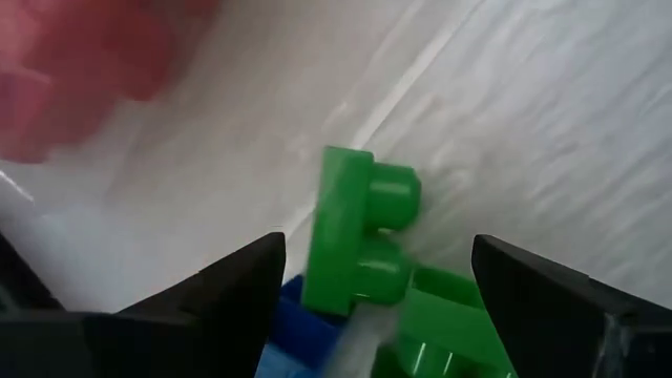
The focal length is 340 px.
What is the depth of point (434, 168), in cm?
14.8
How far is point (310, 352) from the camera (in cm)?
11.9
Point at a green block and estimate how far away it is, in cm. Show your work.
Pixel: (360, 267)
Edges: (354, 300), (374, 162)
Span in pixels = √((374 − 354)² + (300 − 162)²) = 139 px
True span ≈ 5.2 cm
Distance = focal length × true span ÷ span in pixels = 340 × 5.2 ÷ 139 = 12.7 cm
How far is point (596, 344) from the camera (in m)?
0.06
